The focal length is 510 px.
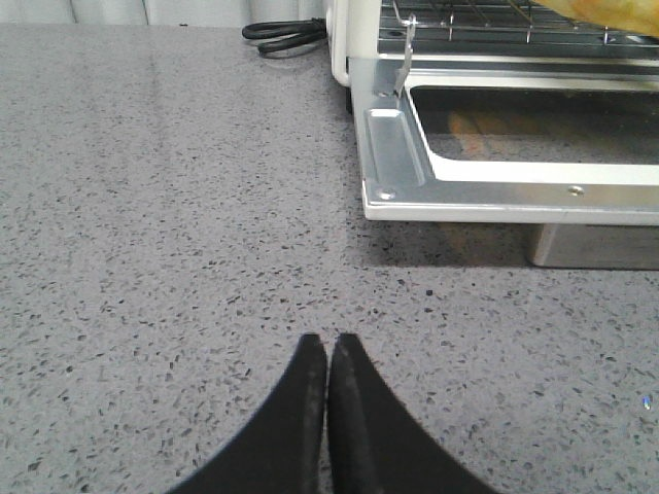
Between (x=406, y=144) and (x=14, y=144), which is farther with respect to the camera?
(x=14, y=144)

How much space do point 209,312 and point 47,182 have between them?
5.75 inches

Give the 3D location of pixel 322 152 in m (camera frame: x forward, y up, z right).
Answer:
(0.302, 0.044, -0.004)

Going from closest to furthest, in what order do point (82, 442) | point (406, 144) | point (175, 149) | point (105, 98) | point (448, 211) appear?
point (82, 442), point (448, 211), point (406, 144), point (175, 149), point (105, 98)

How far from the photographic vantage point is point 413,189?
0.671 ft

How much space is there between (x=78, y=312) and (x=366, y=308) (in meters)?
0.110

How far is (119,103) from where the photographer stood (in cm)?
37.1

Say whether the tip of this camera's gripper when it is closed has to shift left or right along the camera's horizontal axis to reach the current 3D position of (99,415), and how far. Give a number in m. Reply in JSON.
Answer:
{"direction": "left", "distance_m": 0.071}

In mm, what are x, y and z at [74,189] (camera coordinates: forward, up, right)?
(270, 19, -135)

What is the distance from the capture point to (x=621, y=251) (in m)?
0.200

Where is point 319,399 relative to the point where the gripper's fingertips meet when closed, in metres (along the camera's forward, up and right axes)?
(-0.032, 0.005, -0.001)

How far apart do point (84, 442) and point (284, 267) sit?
3.75 inches

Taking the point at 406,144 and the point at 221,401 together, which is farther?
the point at 406,144

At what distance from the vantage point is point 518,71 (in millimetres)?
317

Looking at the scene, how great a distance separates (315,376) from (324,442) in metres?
0.034

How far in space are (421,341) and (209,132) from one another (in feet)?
0.689

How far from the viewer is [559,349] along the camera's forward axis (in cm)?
17.7

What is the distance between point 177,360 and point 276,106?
0.232 m

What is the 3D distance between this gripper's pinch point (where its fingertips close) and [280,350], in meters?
0.065

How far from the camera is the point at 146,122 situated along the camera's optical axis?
1.118ft

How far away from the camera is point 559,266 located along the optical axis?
0.688 feet

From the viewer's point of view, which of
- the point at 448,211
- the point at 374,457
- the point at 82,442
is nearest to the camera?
the point at 374,457

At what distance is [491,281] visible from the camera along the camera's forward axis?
0.677ft

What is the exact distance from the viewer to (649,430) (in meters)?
0.151

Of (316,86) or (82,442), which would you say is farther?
(316,86)

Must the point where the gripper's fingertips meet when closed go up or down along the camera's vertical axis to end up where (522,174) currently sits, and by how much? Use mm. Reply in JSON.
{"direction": "up", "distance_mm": 55}

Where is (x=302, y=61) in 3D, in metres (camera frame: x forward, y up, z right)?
(0.449, 0.146, -0.025)
